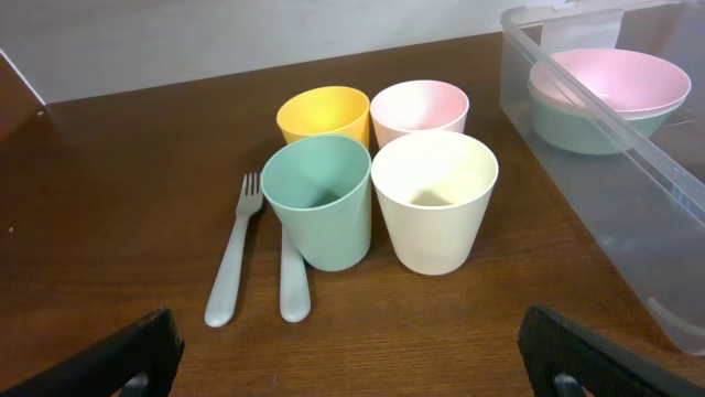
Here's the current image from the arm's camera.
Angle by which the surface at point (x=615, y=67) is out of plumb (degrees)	23
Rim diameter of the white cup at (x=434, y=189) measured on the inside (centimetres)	7.0
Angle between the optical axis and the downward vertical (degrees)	47
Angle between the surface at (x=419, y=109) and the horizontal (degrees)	84
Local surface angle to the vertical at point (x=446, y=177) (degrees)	7
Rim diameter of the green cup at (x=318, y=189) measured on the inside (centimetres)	7.0
